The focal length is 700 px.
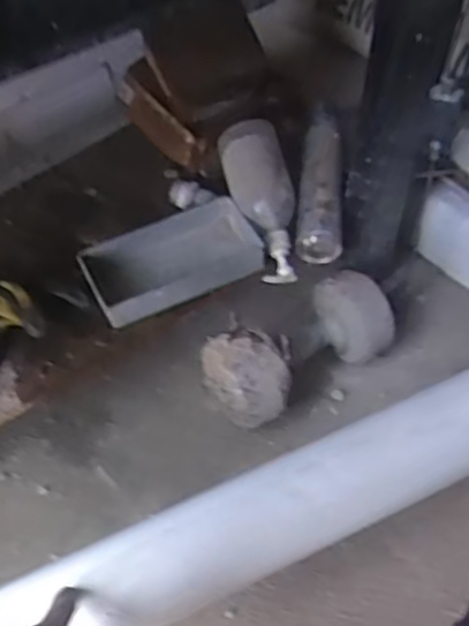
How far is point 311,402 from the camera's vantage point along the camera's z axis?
0.87 m

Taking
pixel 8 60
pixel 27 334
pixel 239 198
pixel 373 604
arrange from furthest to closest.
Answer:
pixel 239 198, pixel 27 334, pixel 373 604, pixel 8 60

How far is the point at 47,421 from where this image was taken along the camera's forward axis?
0.86 meters

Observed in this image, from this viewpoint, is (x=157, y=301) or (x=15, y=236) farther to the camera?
(x=15, y=236)

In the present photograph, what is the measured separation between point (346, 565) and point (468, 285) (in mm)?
419

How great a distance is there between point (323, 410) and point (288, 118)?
0.39m

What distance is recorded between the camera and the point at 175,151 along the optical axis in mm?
940

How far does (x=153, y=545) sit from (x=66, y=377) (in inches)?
11.04

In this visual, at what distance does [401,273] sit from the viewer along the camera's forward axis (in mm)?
983

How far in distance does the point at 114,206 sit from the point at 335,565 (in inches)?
21.16

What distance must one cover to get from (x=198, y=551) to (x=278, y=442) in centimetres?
28.7

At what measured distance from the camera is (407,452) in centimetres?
63.4

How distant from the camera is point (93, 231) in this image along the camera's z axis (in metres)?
0.94

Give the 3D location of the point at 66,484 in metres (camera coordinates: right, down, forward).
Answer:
(-0.198, 0.202, 0.802)

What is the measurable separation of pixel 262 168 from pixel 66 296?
281 mm

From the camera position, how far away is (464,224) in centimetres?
93.2

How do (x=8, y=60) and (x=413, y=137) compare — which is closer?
(x=8, y=60)

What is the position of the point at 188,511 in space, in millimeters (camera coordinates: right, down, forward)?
(-40, 170, 589)

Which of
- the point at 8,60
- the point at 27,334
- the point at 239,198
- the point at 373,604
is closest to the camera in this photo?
the point at 8,60

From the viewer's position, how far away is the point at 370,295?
86.2 cm

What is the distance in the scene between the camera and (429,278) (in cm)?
98.5

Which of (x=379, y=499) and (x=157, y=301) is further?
(x=157, y=301)

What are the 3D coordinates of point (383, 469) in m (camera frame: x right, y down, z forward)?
(0.131, 0.139, 0.624)
